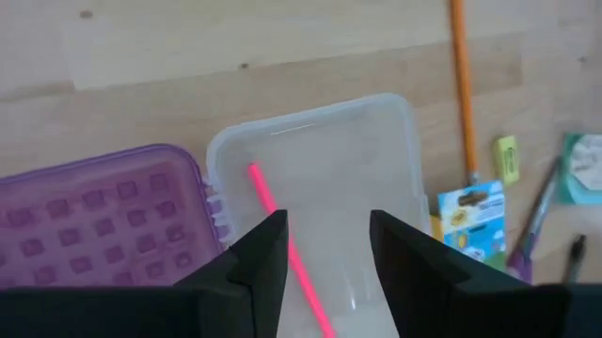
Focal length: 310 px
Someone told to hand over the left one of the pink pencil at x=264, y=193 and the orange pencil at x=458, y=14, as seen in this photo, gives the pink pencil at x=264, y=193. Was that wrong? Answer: No.
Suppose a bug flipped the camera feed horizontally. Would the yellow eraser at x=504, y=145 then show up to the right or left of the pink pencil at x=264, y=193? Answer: Left.
